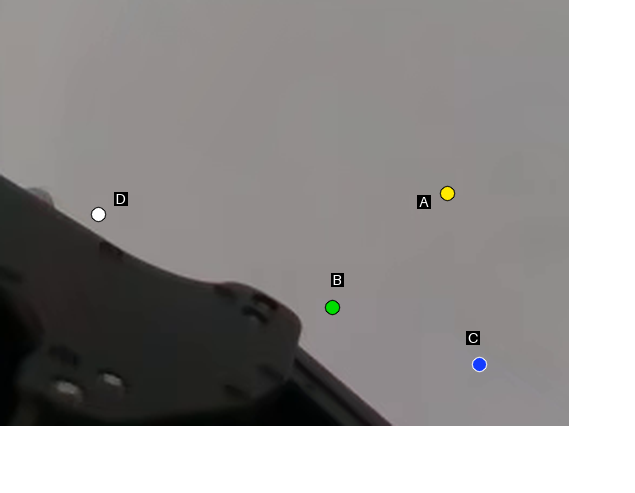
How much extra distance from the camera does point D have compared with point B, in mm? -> 92
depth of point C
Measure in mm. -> 523
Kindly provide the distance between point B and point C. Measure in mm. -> 75
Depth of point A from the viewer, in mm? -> 527
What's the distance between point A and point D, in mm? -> 206
